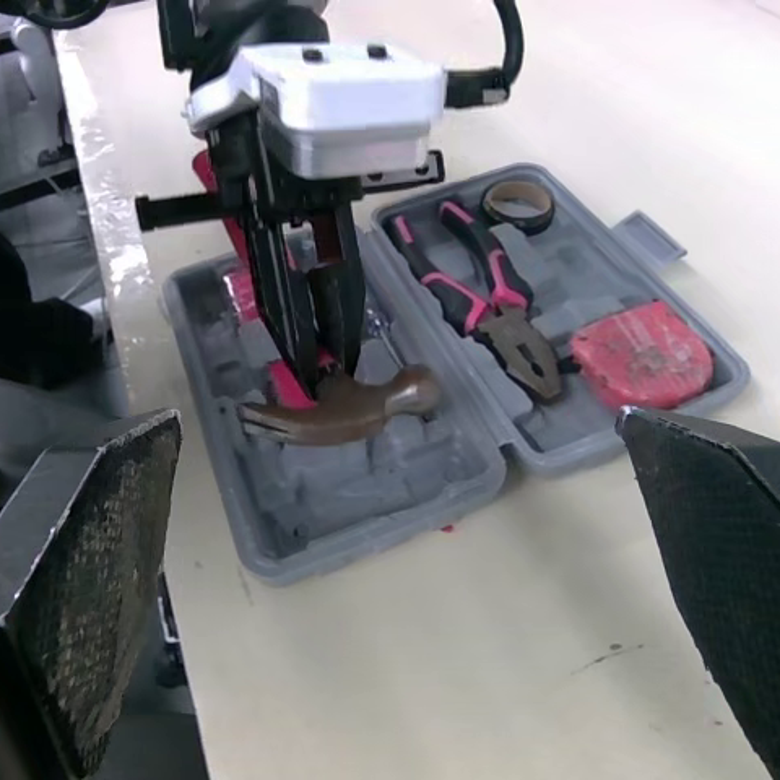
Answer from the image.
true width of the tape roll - 4 cm
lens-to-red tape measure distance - 29 cm
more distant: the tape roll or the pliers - the tape roll
